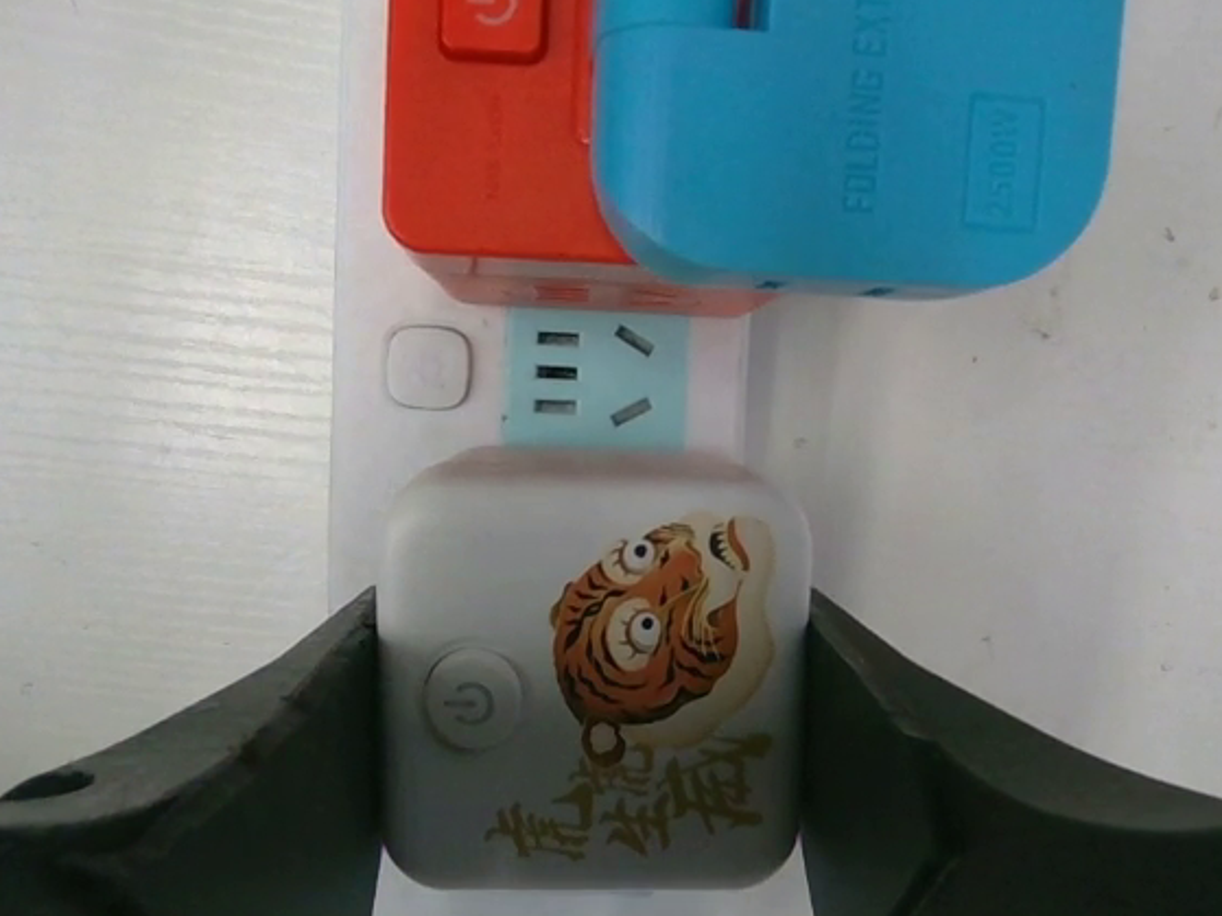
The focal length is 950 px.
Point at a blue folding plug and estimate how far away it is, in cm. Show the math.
Location: (855, 112)
Opposite edges: (593, 131), (1111, 131)
Span in the image = 1111 - 593 = 518 px
Real span ~ 5.6 cm
Distance = focal length * real span / span in the image = 950 * 5.6 / 518 = 10.3 cm
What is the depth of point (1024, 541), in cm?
21.0
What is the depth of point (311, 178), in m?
0.197
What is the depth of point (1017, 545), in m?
0.210
